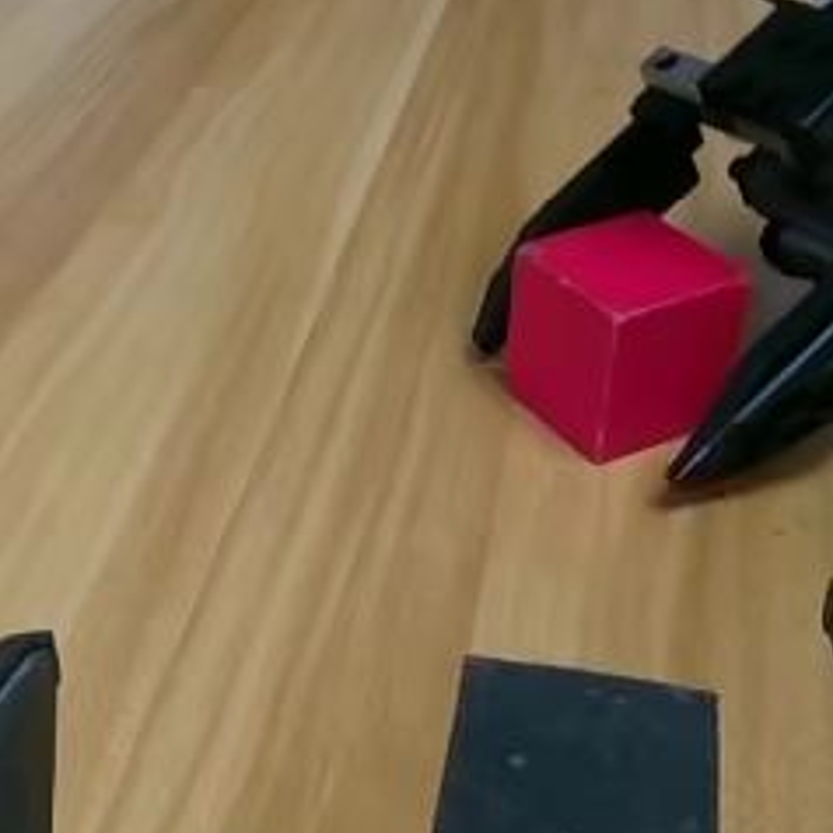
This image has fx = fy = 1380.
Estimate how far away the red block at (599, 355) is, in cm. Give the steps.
True size ≈ 5.4 cm
Edge pixels: (555, 429), (674, 231)
Size in pixels = sqrt((674 - 555)^2 + (429 - 231)^2) = 231 px
Depth = focal length * true size / size in pixels = 1380 * 5.4 / 231 = 32.3 cm
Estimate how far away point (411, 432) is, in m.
0.336
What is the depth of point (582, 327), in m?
0.313
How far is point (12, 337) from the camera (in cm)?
37.3
